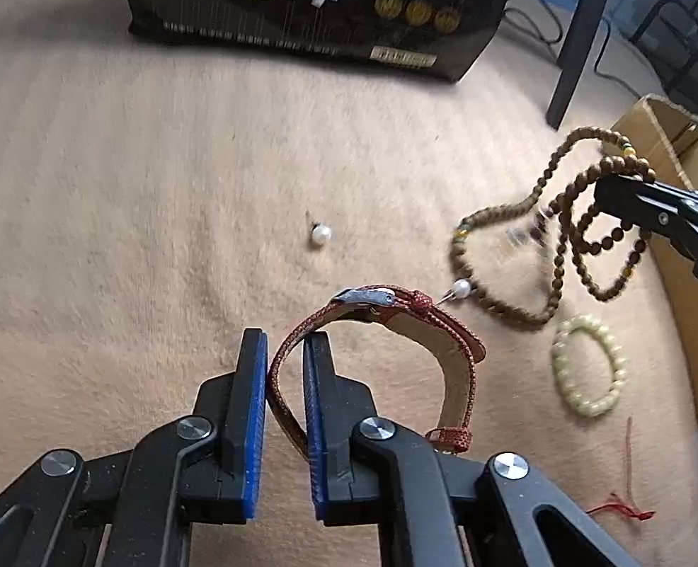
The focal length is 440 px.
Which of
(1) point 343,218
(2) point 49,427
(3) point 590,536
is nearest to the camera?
(3) point 590,536

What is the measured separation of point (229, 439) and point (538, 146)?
0.295 metres

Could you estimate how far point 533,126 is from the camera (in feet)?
0.978

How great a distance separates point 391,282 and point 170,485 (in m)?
0.148

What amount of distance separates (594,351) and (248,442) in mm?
219

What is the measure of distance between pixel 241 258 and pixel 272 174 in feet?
0.158

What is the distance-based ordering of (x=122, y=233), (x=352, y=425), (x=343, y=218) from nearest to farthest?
(x=352, y=425)
(x=122, y=233)
(x=343, y=218)

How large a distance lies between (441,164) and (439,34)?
0.289 ft

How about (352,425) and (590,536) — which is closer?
(590,536)

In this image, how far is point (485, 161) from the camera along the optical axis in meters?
0.258

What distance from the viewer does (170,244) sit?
171 mm

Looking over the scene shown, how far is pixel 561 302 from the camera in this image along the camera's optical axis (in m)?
0.230

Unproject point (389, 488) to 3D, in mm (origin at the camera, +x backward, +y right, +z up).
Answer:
(-72, 8, -37)

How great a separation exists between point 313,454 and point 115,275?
0.402 ft

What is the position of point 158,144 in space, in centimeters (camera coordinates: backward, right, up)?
(-18.9, -9.1, 6.6)

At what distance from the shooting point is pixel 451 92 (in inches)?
10.99

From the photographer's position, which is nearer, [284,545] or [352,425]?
[352,425]

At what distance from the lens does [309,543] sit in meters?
0.144

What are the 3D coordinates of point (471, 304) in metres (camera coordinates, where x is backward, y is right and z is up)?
(-0.209, 0.060, -0.011)

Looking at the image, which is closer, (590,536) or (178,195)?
(590,536)

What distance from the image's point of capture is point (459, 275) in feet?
0.701

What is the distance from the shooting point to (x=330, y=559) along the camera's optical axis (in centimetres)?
14.4

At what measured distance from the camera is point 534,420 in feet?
0.639
